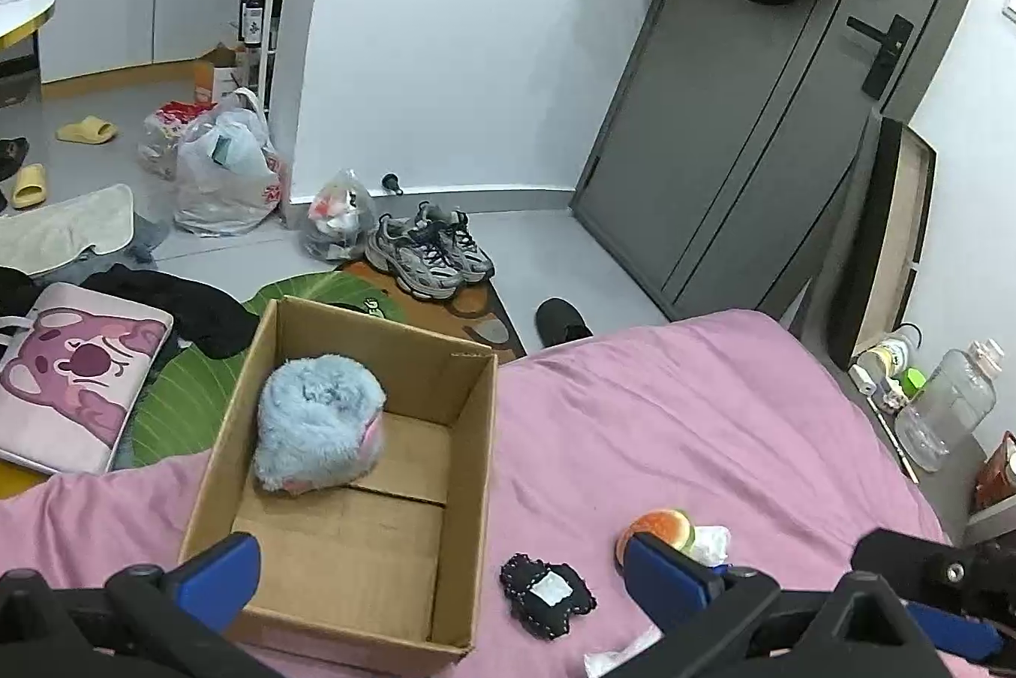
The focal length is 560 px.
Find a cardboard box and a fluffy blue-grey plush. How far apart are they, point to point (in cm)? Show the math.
Cardboard box: at (372, 565), depth: about 35.2 cm
Fluffy blue-grey plush: at (318, 406), depth: about 33.9 cm
Offset in the image plane: about 10.8 cm
Depth offset = 35.2 - 33.9 = 1.3 cm
Total distance = sqrt(offset in the image plane^2 + depth offset^2) = sqrt(10.8^2 + 1.3^2) = 10.9 cm
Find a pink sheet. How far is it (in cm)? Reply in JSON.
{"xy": [713, 416], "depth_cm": 50.7}
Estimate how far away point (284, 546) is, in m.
0.344
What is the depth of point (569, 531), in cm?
40.5
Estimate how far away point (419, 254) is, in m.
1.182
